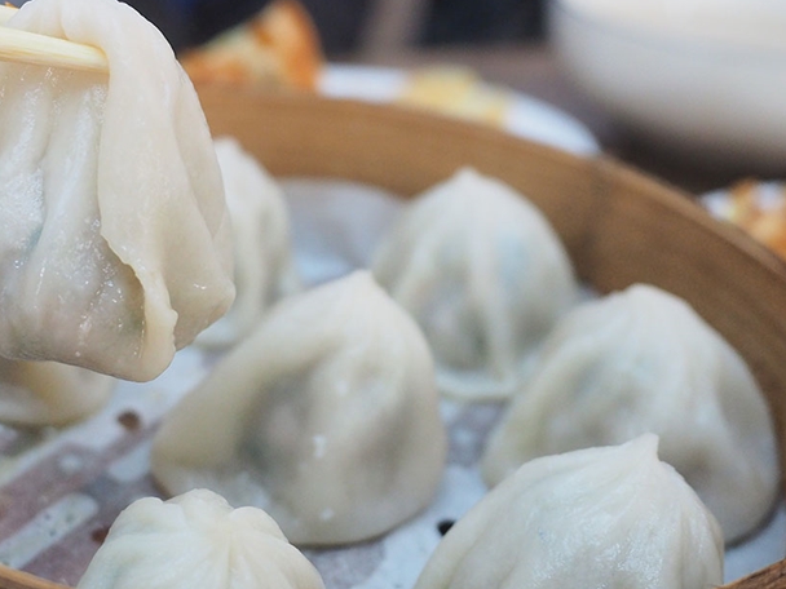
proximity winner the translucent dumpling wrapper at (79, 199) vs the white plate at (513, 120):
The translucent dumpling wrapper
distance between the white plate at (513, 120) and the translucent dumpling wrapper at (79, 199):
22.1 cm
